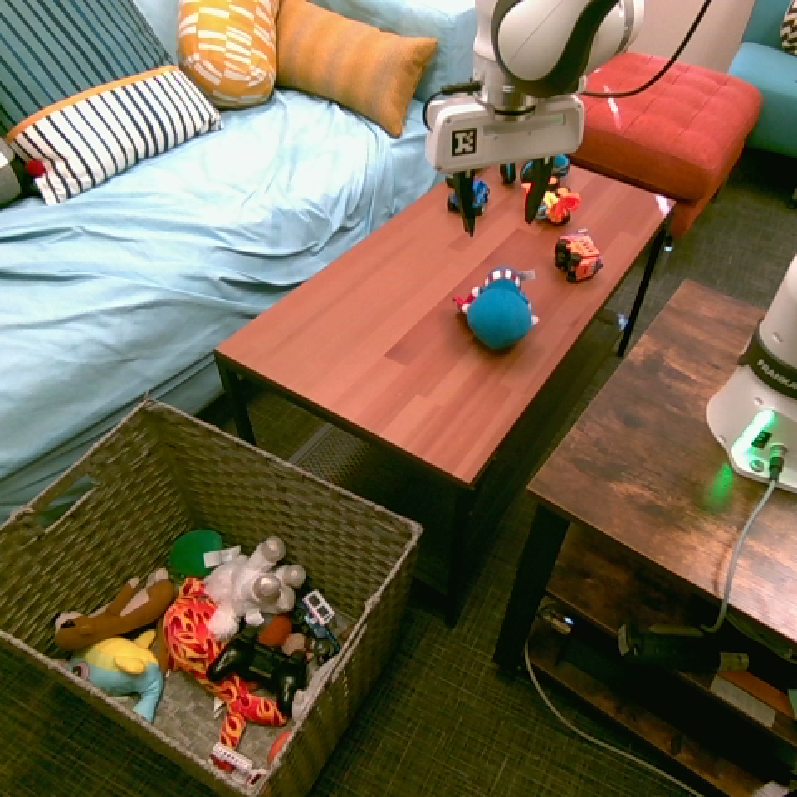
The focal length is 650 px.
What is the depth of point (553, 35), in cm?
56.1
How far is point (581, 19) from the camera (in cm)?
54.8
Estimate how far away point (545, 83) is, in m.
0.59
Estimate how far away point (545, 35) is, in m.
0.56
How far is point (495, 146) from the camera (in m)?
0.78
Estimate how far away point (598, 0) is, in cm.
53.6
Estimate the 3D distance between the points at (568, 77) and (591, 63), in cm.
3.8
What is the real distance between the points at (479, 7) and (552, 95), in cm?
14.9
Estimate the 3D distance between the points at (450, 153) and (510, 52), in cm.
18.7
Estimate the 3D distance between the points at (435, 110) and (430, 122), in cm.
1.4
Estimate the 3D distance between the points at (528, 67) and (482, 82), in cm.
14.8
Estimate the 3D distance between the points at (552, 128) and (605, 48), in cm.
17.8
